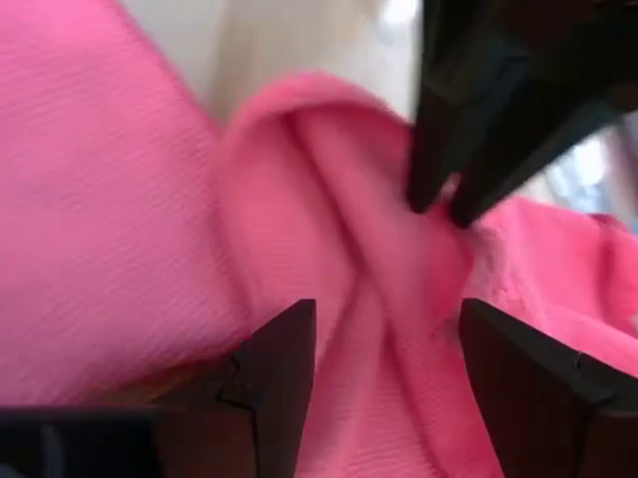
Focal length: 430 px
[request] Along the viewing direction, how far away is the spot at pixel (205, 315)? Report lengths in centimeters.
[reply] 11.1 centimeters.
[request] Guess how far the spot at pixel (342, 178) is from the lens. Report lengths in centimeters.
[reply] 13.6 centimeters.
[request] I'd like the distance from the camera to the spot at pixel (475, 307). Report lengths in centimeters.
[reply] 9.8 centimeters.
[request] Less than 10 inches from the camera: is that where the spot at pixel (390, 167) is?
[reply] Yep.
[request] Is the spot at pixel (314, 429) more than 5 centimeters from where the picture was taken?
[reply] Yep.
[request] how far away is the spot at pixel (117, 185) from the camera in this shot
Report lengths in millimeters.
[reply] 106 millimeters.
